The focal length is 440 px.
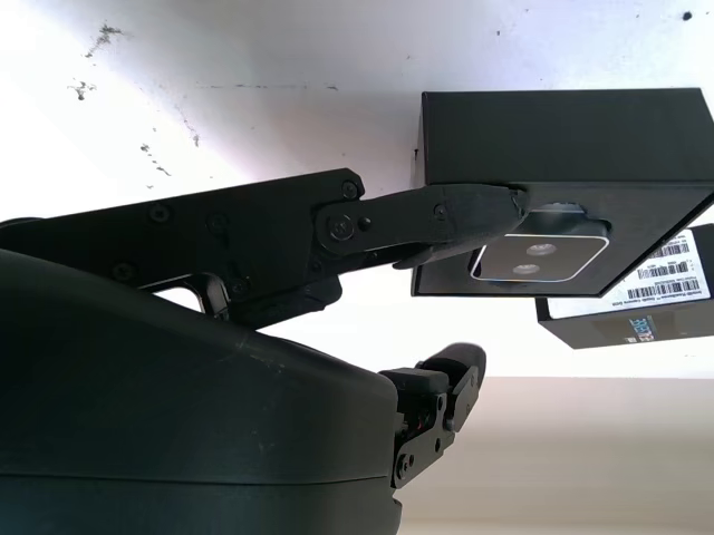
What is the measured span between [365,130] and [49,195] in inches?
6.12

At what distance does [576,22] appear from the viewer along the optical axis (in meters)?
0.117

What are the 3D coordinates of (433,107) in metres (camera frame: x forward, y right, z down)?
(0.139, 0.021, -0.051)

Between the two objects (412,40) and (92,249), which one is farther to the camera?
(412,40)

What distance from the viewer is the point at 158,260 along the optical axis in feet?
0.241

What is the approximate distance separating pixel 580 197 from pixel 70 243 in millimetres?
129

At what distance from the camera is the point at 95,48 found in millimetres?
129

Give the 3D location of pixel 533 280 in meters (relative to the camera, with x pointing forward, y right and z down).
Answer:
(0.183, 0.070, 0.005)

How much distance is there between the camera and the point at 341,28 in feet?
0.397

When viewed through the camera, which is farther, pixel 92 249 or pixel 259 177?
pixel 259 177

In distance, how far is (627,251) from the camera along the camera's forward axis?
0.524ft

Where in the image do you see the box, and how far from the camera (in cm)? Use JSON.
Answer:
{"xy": [557, 144], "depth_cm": 13.1}

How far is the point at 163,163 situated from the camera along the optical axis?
17.8cm

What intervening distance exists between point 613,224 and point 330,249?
105 mm

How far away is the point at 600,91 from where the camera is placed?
138mm

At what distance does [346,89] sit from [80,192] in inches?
5.48

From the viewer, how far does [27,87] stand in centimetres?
14.4

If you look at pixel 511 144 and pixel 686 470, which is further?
pixel 686 470
